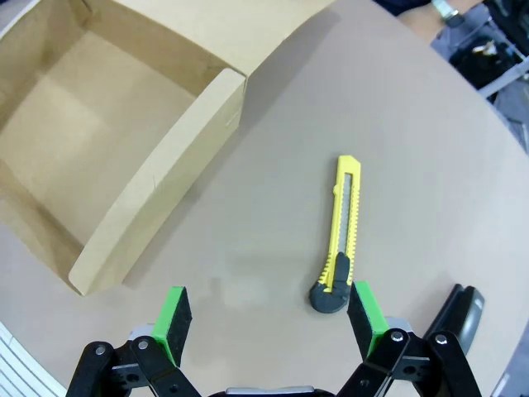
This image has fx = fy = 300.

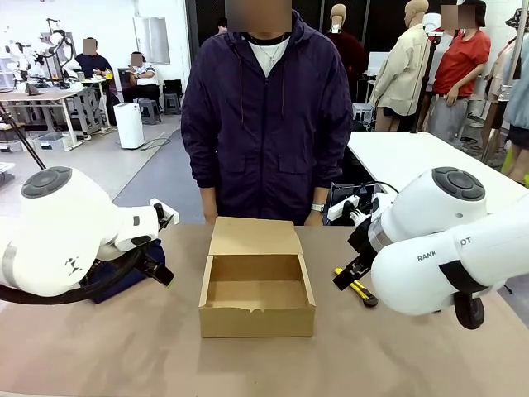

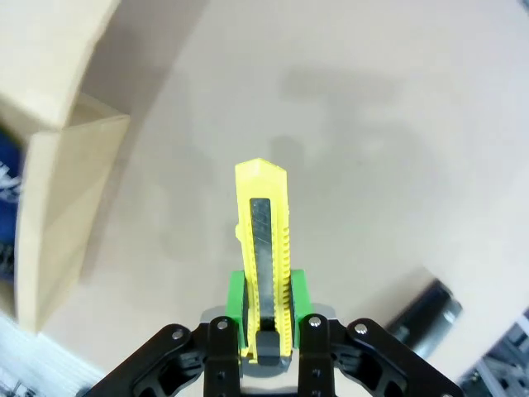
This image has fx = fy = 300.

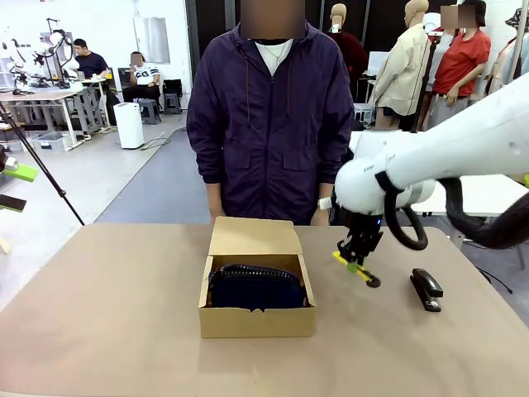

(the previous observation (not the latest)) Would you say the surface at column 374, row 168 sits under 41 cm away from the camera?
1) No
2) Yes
2) Yes
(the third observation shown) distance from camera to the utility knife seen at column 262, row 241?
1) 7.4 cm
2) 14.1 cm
2) 14.1 cm
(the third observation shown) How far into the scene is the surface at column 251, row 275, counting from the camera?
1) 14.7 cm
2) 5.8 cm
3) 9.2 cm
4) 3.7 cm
1) 14.7 cm
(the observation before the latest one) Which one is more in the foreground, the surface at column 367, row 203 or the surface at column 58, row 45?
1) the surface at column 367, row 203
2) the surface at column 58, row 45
2) the surface at column 58, row 45
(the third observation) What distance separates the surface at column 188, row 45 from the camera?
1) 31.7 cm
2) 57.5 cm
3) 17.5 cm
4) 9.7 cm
3) 17.5 cm
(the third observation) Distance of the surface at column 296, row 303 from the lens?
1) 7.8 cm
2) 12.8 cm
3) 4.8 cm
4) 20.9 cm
2) 12.8 cm
